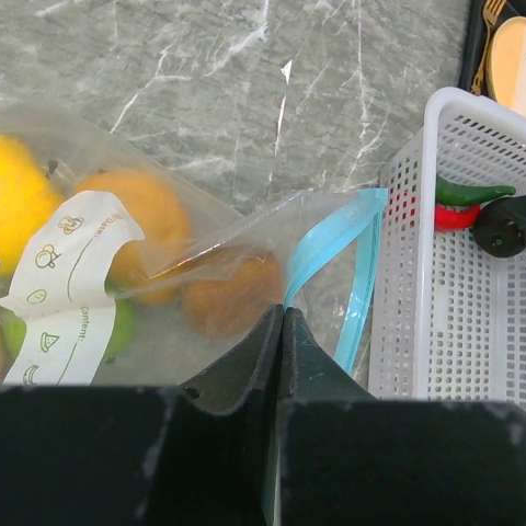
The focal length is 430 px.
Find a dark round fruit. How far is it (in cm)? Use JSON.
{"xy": [498, 235], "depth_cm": 46.3}
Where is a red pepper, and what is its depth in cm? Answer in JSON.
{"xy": [447, 219], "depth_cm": 44.5}
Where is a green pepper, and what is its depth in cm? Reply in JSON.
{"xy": [454, 194], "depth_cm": 45.4}
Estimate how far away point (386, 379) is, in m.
0.365
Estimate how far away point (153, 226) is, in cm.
26.7
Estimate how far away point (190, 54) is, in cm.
34.9
